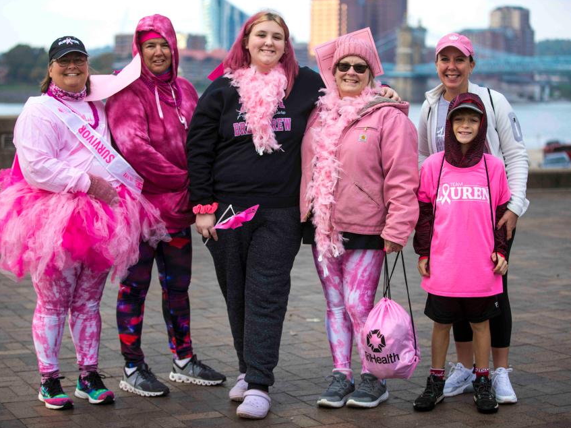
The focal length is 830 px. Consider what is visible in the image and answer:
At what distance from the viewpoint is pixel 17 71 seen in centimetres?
1794

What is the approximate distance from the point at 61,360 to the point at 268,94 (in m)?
2.25

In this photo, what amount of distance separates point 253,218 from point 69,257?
940mm

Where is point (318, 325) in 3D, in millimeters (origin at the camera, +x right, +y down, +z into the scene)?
(244, 822, 6150)

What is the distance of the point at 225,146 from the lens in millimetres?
4357

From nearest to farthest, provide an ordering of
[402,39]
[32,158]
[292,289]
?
[32,158] < [292,289] < [402,39]

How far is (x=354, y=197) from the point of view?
4.19m

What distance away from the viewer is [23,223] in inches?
161

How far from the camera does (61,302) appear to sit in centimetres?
430

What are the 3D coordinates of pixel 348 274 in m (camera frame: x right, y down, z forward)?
(0.32, 0.31, 4.32)

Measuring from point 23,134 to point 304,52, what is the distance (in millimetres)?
2736

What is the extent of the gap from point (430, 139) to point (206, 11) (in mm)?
31826

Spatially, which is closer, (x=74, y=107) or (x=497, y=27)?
(x=74, y=107)

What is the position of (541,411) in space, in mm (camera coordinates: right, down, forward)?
(1296, 999, 4218)

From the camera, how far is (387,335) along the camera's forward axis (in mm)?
4141

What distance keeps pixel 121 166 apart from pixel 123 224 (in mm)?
315

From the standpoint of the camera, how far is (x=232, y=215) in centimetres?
430

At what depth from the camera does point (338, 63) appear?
4.28 m

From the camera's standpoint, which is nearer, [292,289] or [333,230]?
[333,230]

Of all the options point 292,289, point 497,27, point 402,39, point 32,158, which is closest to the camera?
point 32,158

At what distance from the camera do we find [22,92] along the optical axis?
18140 millimetres

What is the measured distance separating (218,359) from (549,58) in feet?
116

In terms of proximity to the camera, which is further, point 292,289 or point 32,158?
point 292,289
